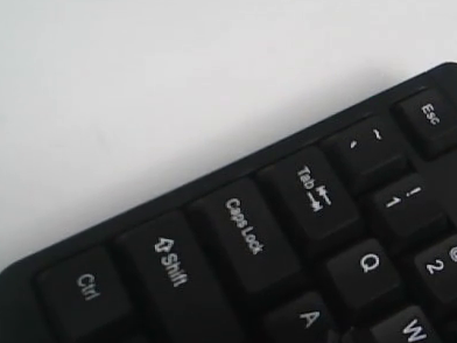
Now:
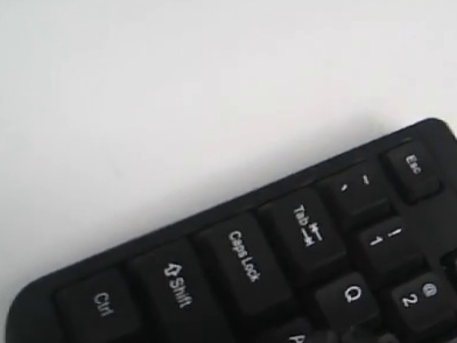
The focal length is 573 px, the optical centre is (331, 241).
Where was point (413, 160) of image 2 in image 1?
[430, 110]
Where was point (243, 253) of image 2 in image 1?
[242, 223]
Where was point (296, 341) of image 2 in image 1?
[308, 319]
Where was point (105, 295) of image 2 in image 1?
[90, 277]
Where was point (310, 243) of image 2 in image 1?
[318, 208]
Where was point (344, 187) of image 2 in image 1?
[353, 144]
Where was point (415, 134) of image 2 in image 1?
[431, 81]
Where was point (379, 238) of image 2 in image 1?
[396, 199]
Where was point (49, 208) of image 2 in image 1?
[30, 187]
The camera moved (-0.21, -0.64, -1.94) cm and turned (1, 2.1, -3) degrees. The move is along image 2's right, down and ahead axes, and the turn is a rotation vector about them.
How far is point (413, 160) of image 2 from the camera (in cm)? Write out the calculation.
In image 1: (430, 110)
Lens distortion: small
With the camera's turn undone = (430, 110) rotated by (-1, -2.1, 3) degrees = (415, 126)
Shift in y = 126 - 160 = -34 px
Pixels from centre = 126 - 241 = -115 px
Depth = (focal length * move down - pixels from centre * move ahead) / shift = (573 * (-0.64) - (-115) * (-1.94)) / (-34) = (-366.72 - 223.1) / (-34) = -589.82 / (-34) = 17.3 cm
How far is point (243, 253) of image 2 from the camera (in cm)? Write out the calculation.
In image 1: (242, 223)
Lens distortion: small
With the camera's turn undone = (242, 223) rotated by (-1, -2.1, 3) degrees = (221, 228)
Shift in y = 228 - 253 = -25 px
Pixels from centre = 228 - 241 = -13 px
Depth = (focal length * move down - pixels from centre * move ahead) / shift = (573 * (-0.64) - (-13) * (-1.94)) / (-25) = (-366.72 - 25.22) / (-25) = -391.94 / (-25) = 15.7 cm
